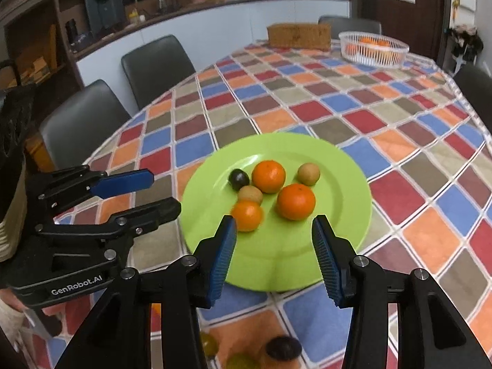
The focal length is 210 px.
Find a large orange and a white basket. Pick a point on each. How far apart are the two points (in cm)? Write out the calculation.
Large orange: pixel (297, 198), depth ≈ 20.6 cm
White basket: pixel (391, 56), depth ≈ 56.1 cm
Offset across the image ≈ 52.7 cm
Depth offset = 56.1 − 20.6 = 35.5 cm
Straight-line distance = √(offset across the image² + depth offset²) = √(52.7² + 35.5²) = 63.5 cm
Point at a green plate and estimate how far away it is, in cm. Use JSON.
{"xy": [274, 257], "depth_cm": 19.1}
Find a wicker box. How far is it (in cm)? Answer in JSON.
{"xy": [310, 36], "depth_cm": 70.8}
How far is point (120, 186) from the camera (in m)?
0.14
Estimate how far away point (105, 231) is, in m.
0.09
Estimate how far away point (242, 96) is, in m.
0.46
